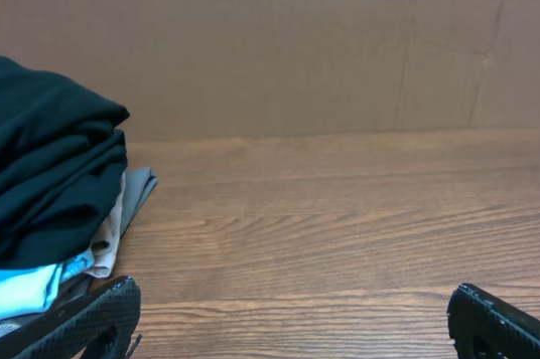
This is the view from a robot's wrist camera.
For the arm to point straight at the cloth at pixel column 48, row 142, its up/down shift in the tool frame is 3 cm down.
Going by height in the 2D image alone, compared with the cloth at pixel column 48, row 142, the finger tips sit lower.
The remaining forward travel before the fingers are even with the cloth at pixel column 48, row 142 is 21 cm.
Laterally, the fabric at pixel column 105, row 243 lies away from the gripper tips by 19 cm left.
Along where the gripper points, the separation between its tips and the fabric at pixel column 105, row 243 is 19 cm.
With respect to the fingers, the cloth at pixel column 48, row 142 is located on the left.
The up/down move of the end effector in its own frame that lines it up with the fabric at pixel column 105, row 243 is 13 cm down.
